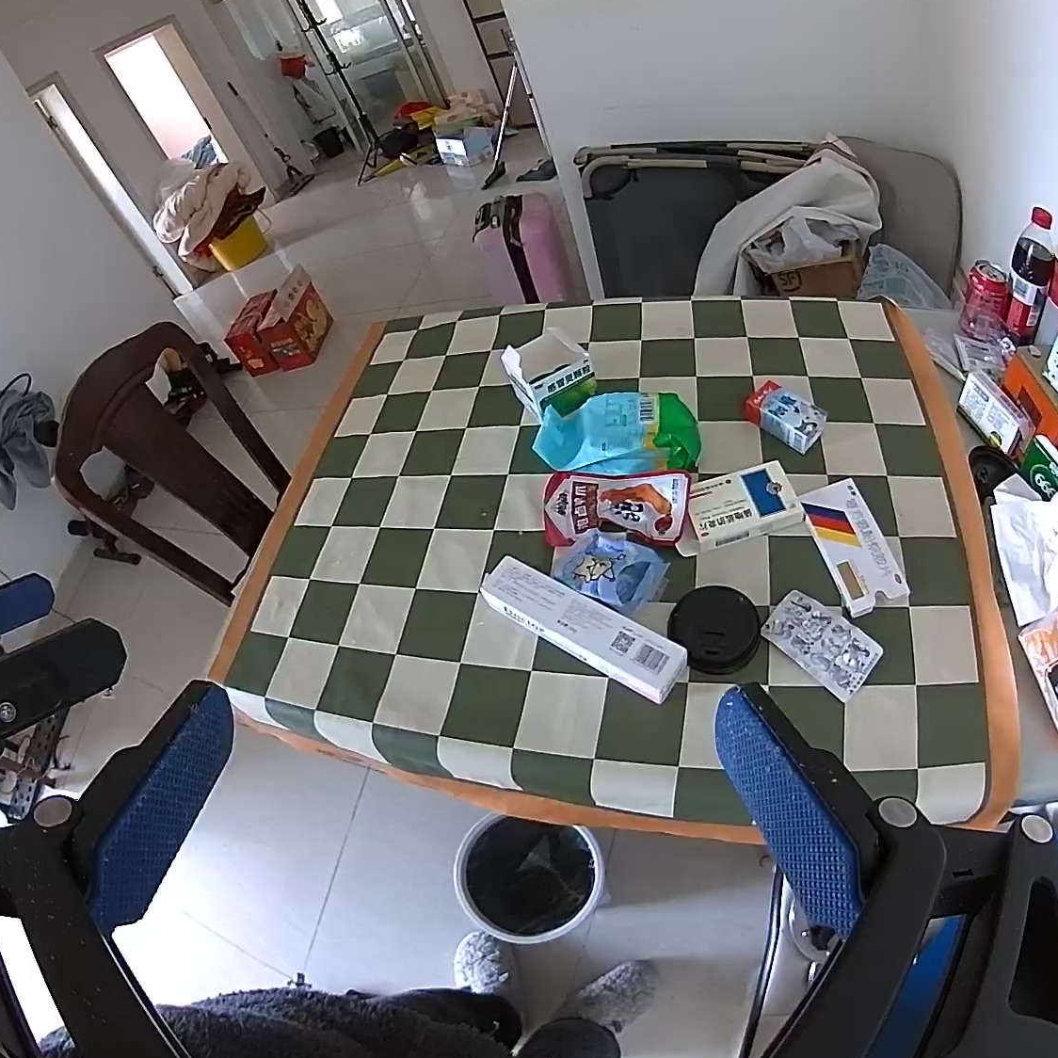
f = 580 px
Q: what is distance of the plastic bag @ (x=620, y=431) to the camera
Measure in cm.
A: around 62.4 centimetres
Q: how long is the plastic bag @ (x=620, y=431)
Measure in cm.
A: around 18.6 centimetres
Q: Please tell me the depth of the grey slipper @ (x=620, y=996) as seen from the camera. Measure in cm.
A: around 79.0 centimetres
